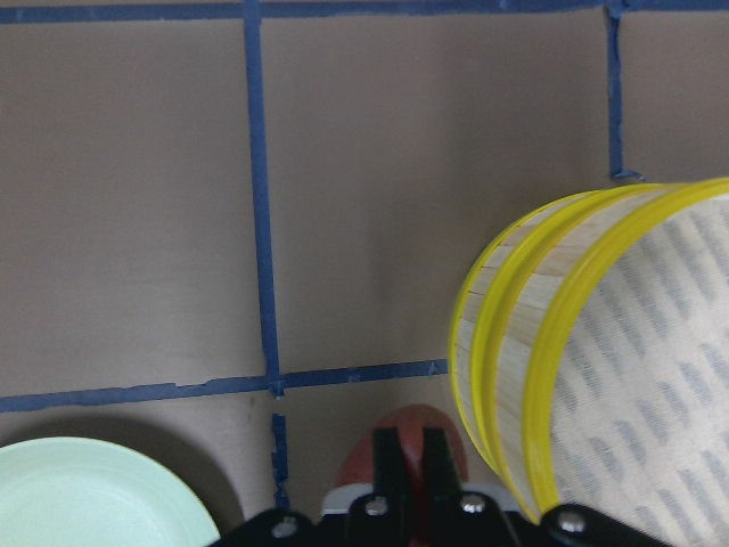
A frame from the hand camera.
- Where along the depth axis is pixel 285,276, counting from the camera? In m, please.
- 0.355 m or so.
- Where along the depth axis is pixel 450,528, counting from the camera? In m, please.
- 0.109 m or so.
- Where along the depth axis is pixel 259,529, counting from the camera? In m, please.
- 0.107 m or so.
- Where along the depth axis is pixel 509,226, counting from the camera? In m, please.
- 0.361 m or so.
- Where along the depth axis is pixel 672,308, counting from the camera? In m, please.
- 0.276 m or so.
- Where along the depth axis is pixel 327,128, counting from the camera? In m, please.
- 0.355 m or so.
